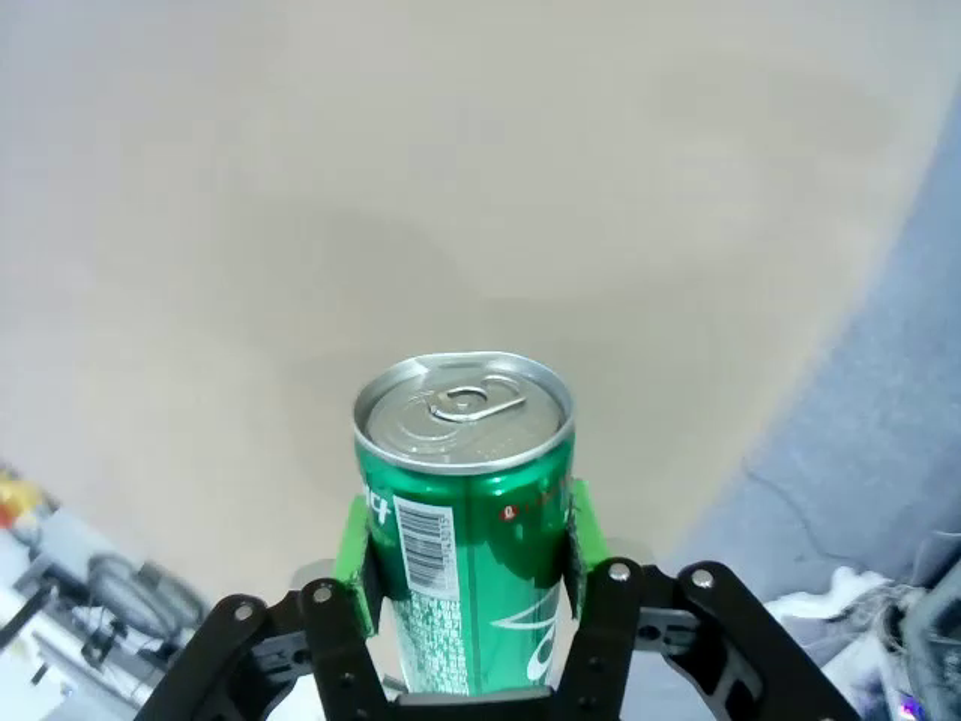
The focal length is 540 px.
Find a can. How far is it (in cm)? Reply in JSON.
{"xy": [461, 434], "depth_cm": 11.3}
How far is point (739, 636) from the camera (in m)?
0.084
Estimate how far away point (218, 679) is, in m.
0.077
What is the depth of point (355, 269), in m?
0.199
